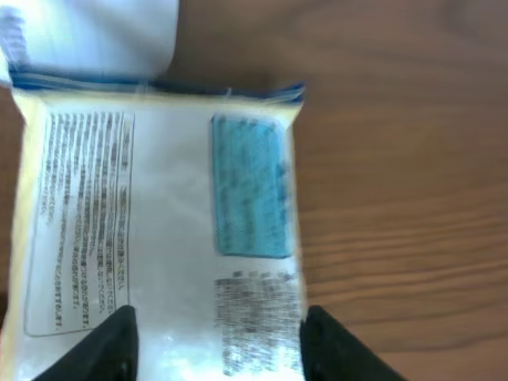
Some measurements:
In the direction the gripper is pointing, how far off is the packet located at [158, 210], in mm?
=> 49 mm.
Tell me the sideways distance I'd have to cover to line up with the packet located at [158, 210]. Report lengths in mm.
=> Something like 20 mm to the left.
